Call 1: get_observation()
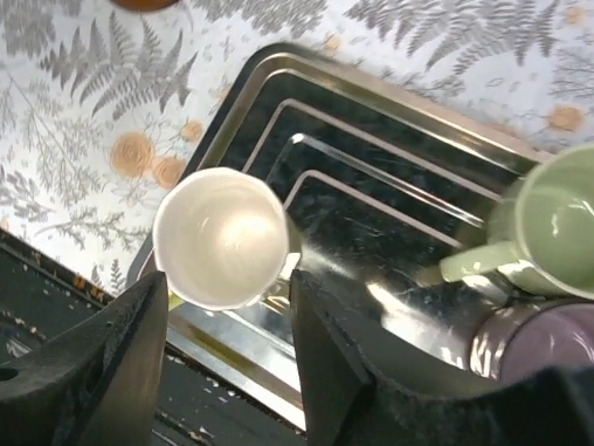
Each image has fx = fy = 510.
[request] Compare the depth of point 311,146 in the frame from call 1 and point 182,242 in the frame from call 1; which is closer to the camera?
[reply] point 182,242 in the frame from call 1
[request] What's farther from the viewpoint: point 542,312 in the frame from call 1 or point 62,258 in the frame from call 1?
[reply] point 62,258 in the frame from call 1
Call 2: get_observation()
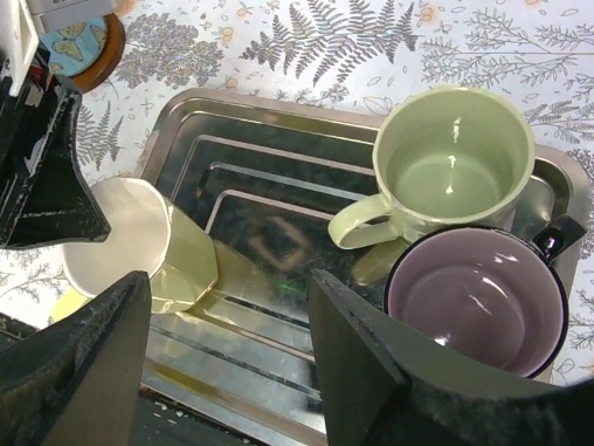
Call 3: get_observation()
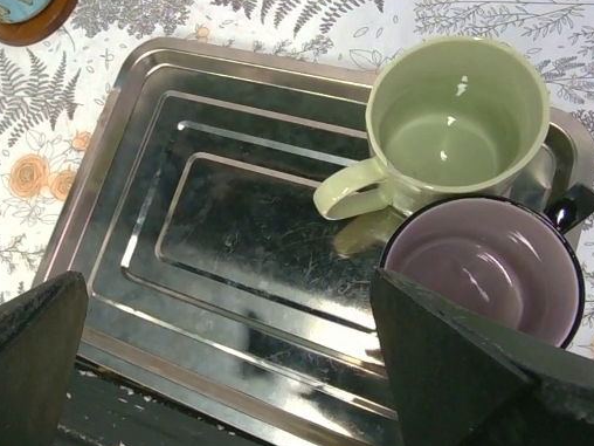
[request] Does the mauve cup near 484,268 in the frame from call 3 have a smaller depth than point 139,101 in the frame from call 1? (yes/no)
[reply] yes
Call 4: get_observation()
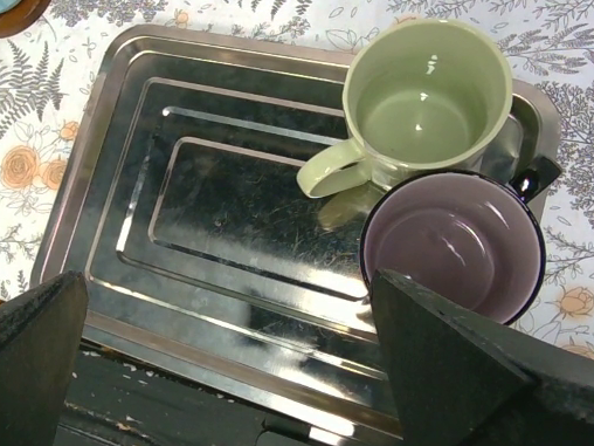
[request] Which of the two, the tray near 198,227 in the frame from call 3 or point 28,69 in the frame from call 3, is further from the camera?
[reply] point 28,69 in the frame from call 3
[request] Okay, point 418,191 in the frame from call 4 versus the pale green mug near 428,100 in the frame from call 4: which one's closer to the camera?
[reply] point 418,191 in the frame from call 4
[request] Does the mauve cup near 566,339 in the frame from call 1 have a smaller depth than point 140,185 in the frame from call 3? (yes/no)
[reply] yes
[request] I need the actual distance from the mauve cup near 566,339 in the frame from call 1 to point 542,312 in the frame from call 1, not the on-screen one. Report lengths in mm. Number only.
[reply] 25
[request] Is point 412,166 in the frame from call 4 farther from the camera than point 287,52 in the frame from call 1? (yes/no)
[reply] no
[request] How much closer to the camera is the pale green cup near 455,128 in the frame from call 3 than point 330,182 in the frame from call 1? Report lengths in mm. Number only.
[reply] 55
